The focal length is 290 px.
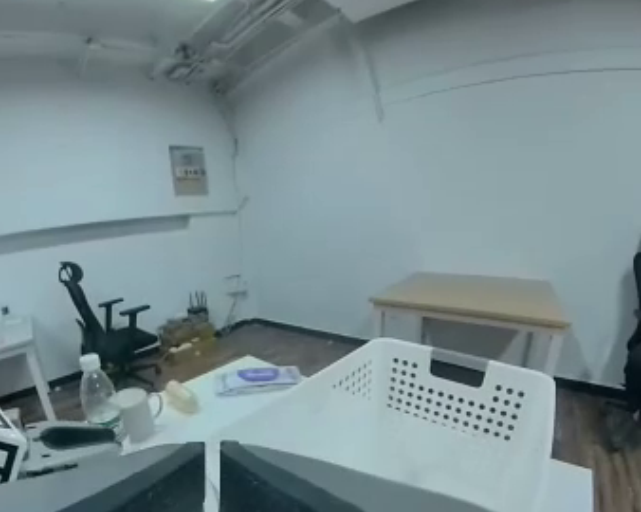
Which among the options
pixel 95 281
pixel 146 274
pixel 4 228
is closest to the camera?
pixel 4 228

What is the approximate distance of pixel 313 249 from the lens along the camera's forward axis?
3.024 m

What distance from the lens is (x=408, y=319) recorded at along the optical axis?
2.533 meters

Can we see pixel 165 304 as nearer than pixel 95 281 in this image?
No

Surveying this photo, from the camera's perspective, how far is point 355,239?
2.784 m

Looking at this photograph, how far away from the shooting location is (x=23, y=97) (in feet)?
4.790

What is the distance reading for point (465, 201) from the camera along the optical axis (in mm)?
2279

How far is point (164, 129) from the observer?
2.613m

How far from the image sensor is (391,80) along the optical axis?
2400mm

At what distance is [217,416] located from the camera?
1.785 feet

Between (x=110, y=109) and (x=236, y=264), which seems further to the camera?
(x=236, y=264)

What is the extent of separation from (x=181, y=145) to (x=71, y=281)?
1924mm

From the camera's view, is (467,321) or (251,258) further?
(251,258)

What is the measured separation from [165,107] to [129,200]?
1.131 meters

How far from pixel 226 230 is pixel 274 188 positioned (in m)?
0.758

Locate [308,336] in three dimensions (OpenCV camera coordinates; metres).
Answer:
(-0.108, 0.871, 3.119)

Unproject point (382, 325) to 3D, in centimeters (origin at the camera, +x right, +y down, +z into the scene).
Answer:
(36.1, 38.3, 168.4)

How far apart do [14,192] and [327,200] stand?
9.163ft

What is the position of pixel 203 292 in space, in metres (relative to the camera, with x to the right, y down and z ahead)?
(-1.302, 0.406, 3.062)

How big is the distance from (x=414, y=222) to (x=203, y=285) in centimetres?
222.7

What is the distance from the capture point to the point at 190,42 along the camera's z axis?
235.0cm

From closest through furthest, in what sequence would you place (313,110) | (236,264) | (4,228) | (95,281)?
(4,228)
(95,281)
(313,110)
(236,264)

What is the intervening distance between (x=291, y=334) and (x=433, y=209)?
189.7 centimetres
